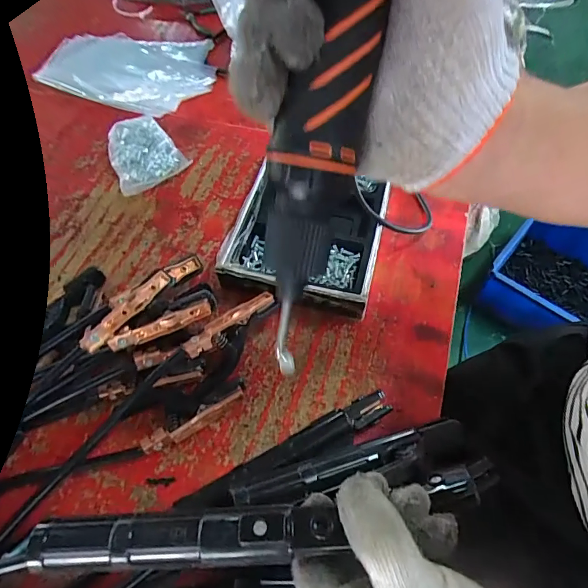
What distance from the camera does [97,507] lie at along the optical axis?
1.136 feet

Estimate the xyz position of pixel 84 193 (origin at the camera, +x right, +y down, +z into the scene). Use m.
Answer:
(-0.267, -0.129, 0.531)

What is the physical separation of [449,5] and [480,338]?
4.130 ft

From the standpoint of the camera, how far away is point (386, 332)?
0.425 metres

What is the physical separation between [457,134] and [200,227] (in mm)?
364

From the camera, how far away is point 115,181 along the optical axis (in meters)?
0.533

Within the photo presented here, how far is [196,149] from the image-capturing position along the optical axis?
1.867 feet

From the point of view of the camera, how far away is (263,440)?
1.215 feet

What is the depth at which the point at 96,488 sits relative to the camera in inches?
13.94

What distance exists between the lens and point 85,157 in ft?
1.842

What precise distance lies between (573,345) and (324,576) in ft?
1.235

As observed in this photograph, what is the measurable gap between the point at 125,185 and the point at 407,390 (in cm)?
41.0

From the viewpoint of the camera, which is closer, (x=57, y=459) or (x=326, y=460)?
(x=326, y=460)

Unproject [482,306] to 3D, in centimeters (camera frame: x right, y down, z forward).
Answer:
(55.6, 3.7, 122.8)

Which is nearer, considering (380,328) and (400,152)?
(400,152)

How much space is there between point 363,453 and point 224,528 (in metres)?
0.128

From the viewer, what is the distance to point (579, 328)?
0.464 metres

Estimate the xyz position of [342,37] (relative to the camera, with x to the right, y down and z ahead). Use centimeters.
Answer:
(1.8, -9.5, 15.4)

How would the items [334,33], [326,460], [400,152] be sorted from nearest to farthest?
[334,33] < [400,152] < [326,460]

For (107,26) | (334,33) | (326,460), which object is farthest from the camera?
(107,26)

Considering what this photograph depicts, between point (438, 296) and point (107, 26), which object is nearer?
point (438, 296)

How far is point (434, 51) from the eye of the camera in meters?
0.159

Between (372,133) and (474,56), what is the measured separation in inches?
1.85
